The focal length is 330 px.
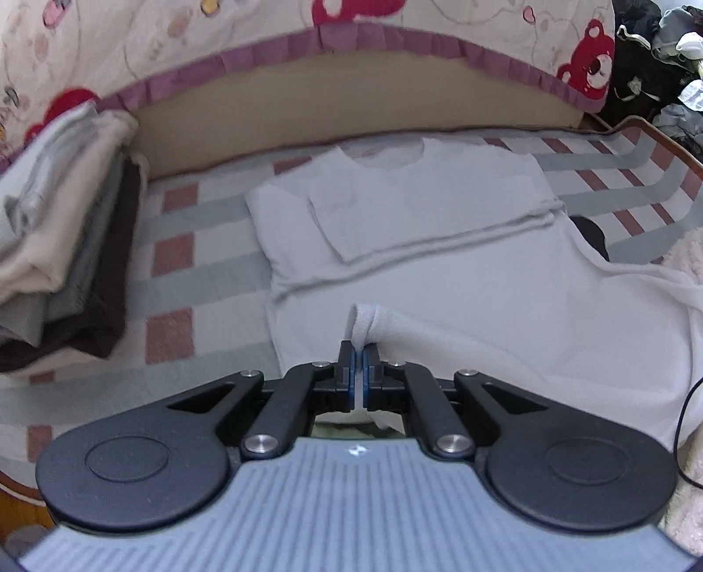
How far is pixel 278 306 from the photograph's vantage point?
377mm

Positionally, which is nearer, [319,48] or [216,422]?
[216,422]

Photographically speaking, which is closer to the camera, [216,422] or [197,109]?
[216,422]

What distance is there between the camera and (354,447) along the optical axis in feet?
0.20

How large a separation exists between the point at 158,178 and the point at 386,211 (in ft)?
1.44

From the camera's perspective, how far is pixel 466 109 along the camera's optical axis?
24.01 inches

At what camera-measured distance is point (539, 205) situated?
0.49 m

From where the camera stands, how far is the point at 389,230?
1.453 ft

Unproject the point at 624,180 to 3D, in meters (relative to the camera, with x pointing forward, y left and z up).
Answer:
(0.603, -0.685, 0.245)

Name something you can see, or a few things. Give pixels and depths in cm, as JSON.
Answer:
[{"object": "bed", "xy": [175, 254], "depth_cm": 42.2}, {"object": "cover", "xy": [588, 61], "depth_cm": 52.3}, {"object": "white shirt", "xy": [439, 211], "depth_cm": 46.9}]

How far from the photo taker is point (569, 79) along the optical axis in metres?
0.56

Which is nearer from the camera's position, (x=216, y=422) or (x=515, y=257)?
(x=216, y=422)

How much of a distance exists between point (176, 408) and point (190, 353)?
0.30 m

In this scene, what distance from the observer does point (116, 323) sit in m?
0.29

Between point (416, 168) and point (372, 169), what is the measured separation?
0.08 metres

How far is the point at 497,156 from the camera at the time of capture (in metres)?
0.56

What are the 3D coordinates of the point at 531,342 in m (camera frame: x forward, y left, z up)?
(0.347, -0.208, -0.079)

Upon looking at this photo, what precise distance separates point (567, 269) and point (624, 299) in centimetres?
11.1
